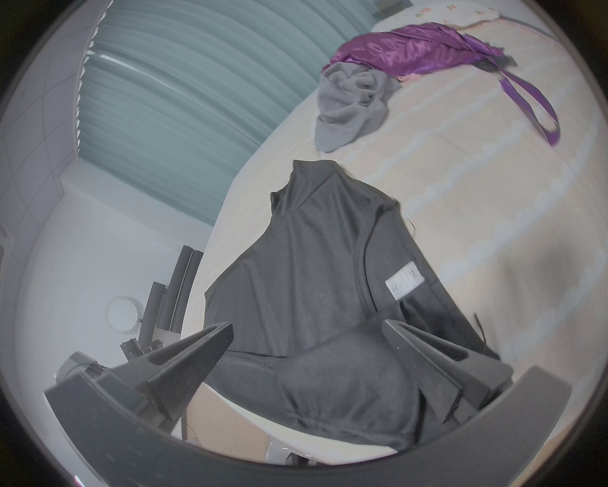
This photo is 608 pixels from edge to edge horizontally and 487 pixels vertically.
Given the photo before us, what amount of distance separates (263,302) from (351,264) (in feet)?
0.550

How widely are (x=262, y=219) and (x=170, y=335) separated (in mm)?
2304

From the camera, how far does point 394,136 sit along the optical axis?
0.204m

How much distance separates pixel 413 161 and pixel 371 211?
90 mm

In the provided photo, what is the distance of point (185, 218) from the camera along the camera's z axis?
2.276 m

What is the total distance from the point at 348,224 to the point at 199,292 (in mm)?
751

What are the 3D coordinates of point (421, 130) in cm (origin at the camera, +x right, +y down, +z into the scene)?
(16.6, -15.9, 17.1)

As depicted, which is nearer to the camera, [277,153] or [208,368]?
[208,368]

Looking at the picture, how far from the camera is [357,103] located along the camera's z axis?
0.219m

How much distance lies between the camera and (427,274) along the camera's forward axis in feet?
0.395

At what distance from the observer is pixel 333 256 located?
202mm

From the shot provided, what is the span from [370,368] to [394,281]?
8.0 cm

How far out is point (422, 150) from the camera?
16.1 cm

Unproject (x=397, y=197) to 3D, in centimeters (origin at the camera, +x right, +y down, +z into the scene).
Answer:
(11.0, -5.4, 17.2)

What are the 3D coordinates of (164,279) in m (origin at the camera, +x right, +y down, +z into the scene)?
(-1.889, 0.494, 1.787)

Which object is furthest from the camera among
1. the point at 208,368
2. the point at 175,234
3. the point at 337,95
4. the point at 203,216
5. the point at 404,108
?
the point at 203,216

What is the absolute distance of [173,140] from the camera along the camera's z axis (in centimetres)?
132.8

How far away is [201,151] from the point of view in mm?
1500

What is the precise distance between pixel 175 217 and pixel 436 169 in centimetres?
294.8

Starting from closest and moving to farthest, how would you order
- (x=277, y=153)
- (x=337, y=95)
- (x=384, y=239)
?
(x=384, y=239), (x=337, y=95), (x=277, y=153)

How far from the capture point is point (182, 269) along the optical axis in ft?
6.370

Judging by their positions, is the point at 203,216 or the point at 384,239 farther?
the point at 203,216

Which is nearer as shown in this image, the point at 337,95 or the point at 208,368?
the point at 208,368
